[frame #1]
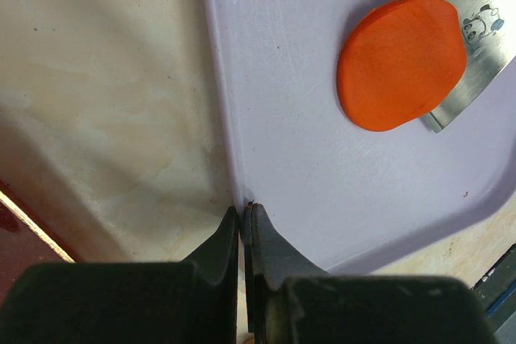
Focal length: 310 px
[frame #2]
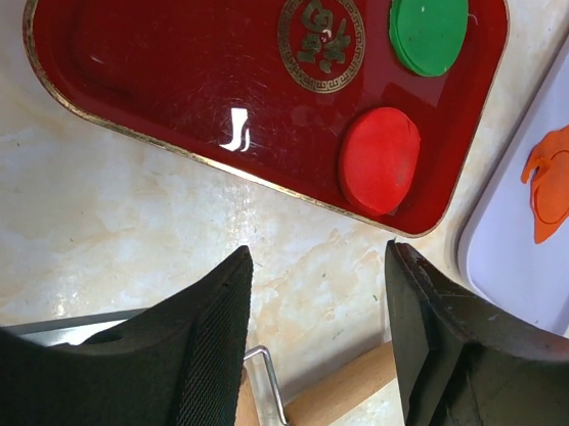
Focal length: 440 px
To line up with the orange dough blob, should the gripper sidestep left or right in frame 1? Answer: right
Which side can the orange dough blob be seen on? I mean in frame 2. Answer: right
